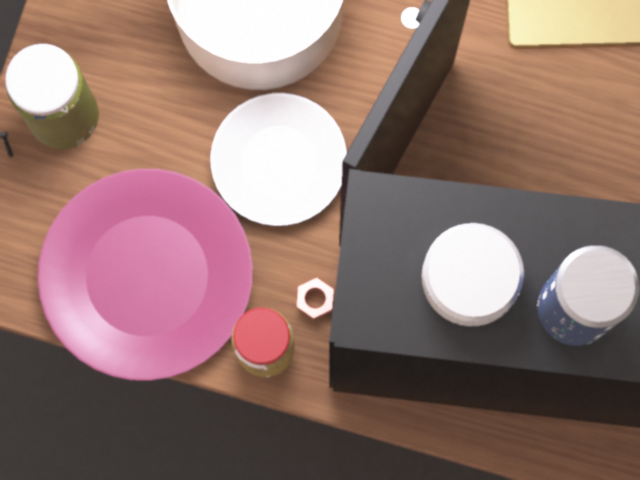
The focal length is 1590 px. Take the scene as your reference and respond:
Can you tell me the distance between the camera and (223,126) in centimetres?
181.5

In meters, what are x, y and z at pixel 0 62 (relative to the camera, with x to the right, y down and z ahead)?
(-0.524, -0.291, 2.617)

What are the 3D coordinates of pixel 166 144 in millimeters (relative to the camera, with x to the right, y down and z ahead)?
(-177, -110, 1834)

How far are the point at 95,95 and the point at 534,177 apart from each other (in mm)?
515

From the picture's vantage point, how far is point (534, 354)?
54.21 inches

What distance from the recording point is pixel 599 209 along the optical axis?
55.16 inches

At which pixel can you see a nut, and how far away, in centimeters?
(310,287), 178.1 centimeters

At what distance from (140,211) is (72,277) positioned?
10.7 centimetres

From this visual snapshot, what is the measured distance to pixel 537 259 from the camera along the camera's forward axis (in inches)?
54.84

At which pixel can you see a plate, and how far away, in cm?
(145,274), 180.1 cm

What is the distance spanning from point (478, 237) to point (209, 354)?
1.632 feet

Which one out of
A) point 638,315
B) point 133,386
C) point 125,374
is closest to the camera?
point 638,315

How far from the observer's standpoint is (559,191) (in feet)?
5.975

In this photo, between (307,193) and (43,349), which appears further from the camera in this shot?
(43,349)

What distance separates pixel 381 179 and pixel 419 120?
1.320 feet

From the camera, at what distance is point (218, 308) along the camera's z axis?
1.786 meters

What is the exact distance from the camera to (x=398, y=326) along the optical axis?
4.535ft

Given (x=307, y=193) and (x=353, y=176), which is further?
(x=307, y=193)

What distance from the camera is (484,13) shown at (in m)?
1.862
